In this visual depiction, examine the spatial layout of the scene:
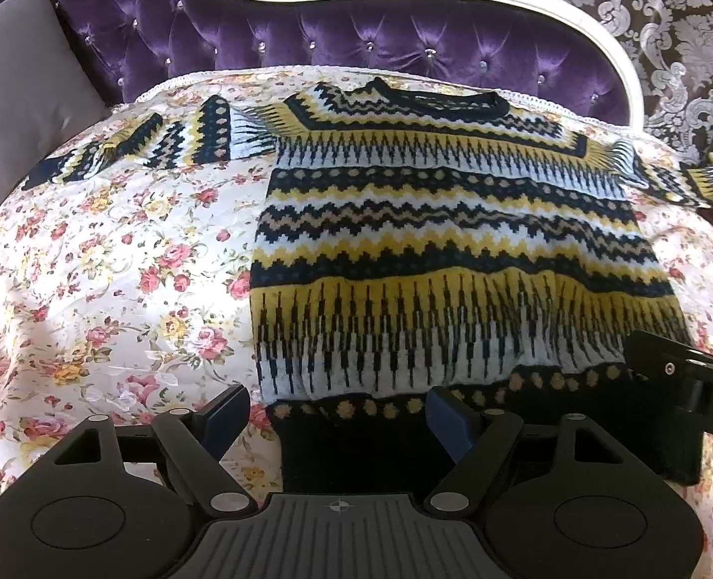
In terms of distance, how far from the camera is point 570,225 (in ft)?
0.961

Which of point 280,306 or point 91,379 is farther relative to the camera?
point 280,306

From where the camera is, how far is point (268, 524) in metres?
0.052

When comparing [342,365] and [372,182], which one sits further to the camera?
[372,182]

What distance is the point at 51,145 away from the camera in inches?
16.13

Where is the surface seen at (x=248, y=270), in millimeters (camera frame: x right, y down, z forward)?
(-83, -15, 278)

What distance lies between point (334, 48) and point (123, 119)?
359mm

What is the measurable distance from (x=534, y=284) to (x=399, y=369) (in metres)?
0.120

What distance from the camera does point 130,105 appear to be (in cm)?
54.1

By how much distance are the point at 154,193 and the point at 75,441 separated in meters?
0.330

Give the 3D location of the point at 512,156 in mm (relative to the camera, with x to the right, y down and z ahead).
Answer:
(175, -150, 374)

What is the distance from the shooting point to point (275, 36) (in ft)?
1.704

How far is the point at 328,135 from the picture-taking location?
0.387 metres

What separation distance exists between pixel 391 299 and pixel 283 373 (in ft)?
0.290

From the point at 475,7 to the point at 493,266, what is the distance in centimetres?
45.6

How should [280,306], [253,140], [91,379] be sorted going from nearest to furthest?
[91,379]
[280,306]
[253,140]

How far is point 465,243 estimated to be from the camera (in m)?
0.276

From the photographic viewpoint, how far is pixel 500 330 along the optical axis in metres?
0.238

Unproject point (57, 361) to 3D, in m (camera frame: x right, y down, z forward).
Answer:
(-0.209, 0.048, 0.196)

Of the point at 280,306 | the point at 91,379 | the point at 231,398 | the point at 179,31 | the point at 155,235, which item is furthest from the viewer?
the point at 179,31

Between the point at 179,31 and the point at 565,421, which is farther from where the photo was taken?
the point at 179,31

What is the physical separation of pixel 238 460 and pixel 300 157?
0.924 ft

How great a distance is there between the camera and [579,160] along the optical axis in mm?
383
